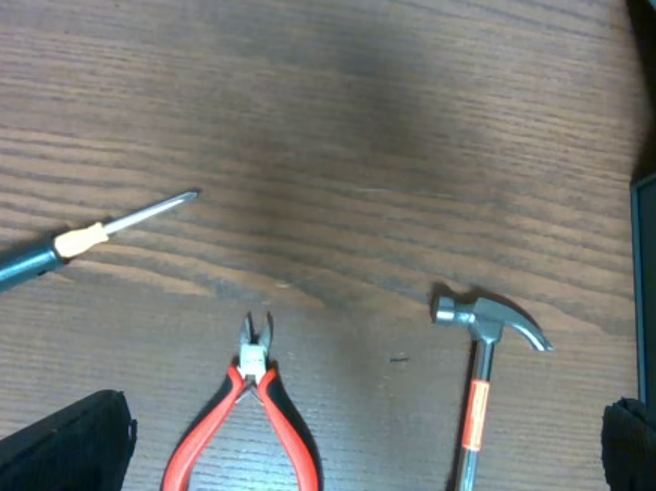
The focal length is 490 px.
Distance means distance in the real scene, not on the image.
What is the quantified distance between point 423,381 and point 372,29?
214 millimetres

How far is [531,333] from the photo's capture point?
263mm

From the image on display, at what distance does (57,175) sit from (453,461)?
0.876 feet

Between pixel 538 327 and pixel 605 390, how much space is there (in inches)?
2.09

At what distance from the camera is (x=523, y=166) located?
28.7 centimetres

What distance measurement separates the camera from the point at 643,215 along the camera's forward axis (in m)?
0.276

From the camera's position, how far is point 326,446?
0.835 ft

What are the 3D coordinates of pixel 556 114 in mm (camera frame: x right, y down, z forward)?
(144, -83, 294)

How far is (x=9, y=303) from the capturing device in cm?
26.6

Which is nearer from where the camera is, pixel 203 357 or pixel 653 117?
pixel 203 357

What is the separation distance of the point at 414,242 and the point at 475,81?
11.1 centimetres

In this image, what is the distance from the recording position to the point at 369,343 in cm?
26.5

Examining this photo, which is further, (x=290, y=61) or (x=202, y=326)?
(x=290, y=61)

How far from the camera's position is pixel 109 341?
0.263 metres

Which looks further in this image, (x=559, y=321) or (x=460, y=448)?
(x=559, y=321)

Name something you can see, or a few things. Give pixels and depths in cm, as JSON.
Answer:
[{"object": "dark-handled screwdriver", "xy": [39, 257], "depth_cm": 25.7}, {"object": "hammer", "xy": [483, 378], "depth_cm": 25.2}, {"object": "pliers", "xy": [289, 436], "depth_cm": 24.3}]

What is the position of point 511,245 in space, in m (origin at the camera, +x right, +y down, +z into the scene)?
(0.108, 0.000, 0.277)

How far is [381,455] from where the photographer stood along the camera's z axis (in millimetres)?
254
